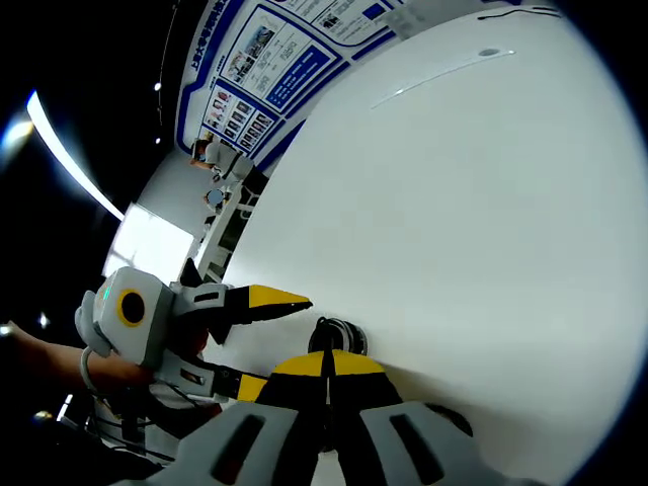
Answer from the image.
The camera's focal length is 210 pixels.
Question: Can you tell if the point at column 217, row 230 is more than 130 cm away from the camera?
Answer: yes

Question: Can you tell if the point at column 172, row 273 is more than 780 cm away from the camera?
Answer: no

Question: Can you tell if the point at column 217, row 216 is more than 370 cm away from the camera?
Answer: no

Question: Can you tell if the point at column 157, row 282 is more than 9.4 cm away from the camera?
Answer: yes

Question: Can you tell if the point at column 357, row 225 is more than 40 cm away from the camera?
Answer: no

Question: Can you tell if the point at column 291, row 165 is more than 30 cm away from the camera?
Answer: yes

